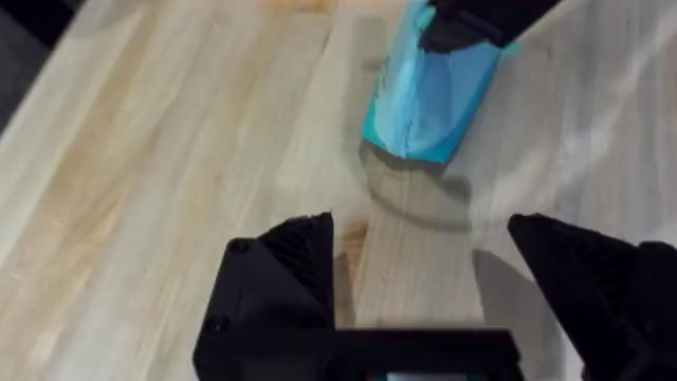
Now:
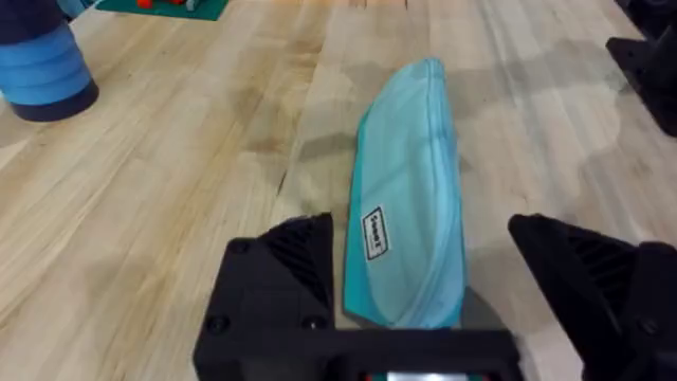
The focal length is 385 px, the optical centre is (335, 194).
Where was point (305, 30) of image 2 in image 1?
out of view
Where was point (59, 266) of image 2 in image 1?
[176, 106]
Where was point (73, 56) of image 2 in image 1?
out of view
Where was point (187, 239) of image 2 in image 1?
[255, 89]
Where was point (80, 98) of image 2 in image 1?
out of view
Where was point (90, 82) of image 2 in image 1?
out of view
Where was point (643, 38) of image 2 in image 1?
out of view
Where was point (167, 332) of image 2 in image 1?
[243, 151]
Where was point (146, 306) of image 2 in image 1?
[230, 134]
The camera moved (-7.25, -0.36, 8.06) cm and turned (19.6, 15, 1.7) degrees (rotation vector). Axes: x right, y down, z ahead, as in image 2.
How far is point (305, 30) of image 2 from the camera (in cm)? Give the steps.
In image 1: out of view, so can't triangulate
Depth ≈ 50.5 cm
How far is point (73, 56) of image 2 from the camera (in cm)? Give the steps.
In image 1: out of view, so can't triangulate
Depth ≈ 35.2 cm
